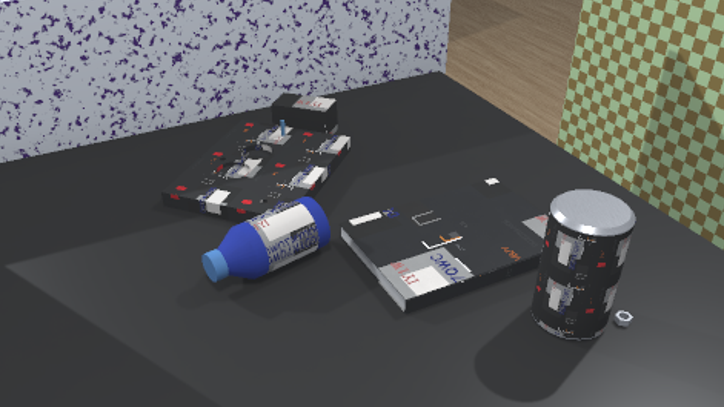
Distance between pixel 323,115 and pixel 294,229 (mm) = 275
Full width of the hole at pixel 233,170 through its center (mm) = 42
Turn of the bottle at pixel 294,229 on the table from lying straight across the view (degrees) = 40
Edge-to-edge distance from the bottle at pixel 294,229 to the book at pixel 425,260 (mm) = 23
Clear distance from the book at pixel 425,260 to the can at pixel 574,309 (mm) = 37
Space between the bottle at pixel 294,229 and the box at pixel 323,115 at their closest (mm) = 210
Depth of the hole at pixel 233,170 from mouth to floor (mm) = 5
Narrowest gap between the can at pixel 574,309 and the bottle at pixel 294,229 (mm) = 208
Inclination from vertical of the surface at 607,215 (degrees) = 90
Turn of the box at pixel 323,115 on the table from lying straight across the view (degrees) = 19
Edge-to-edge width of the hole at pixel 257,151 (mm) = 41
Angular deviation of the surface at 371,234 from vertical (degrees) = 90
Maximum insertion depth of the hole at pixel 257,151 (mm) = 8
